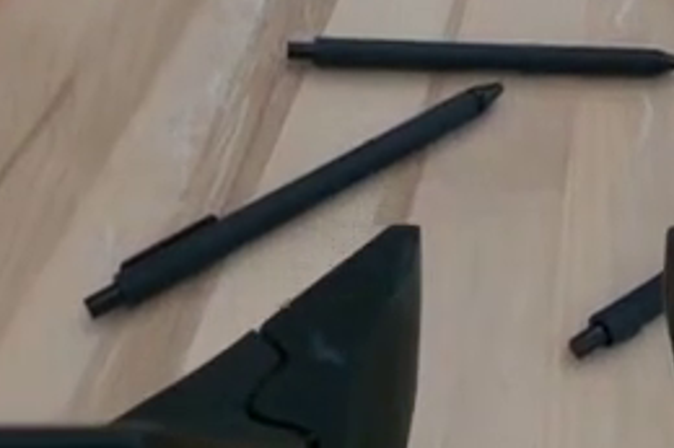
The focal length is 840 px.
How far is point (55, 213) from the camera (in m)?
0.241
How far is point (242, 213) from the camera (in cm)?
24.2
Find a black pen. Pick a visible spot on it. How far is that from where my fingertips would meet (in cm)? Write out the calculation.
Where the fingertips would meet: at (542, 259), depth ≈ 10.9 cm
Black pen: at (177, 257), depth ≈ 22.9 cm
Ahead = object depth - fingertip depth = 22.9 - 10.9 = 12.0 cm
Right of the fingertips ≈ -8.8 cm
Down from the fingertips ≈ 2.0 cm
Distance = sqrt(ahead^2 + right^2 + down^2) = sqrt(12.0^2 + (-8.8)^2 + 2.0^2) = 15.0 cm
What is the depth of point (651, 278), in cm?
24.9
